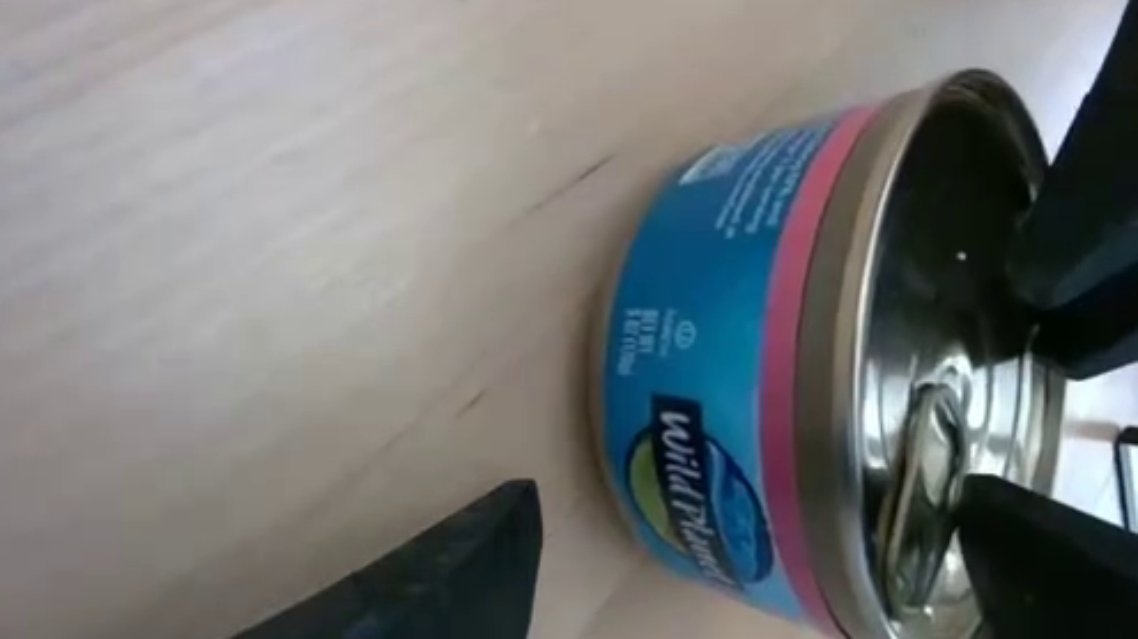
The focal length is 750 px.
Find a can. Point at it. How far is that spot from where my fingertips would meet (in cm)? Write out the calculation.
Where the fingertips would meet: at (739, 521), depth ≈ 10.9 cm
Can: at (821, 375), depth ≈ 8.7 cm
Forward = object depth − fingertip depth = 8.7 − 10.9 = -2.2 cm
Right of the fingertips ≈ 0.7 cm
Down from the fingertips ≈ -2.1 cm
Total distance = √(forward² + right² + down²) = √((-2.2)² + 0.7² + (-2.1)²) = 3.1 cm
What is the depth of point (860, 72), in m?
0.159
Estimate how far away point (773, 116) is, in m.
0.140
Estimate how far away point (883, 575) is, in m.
0.094
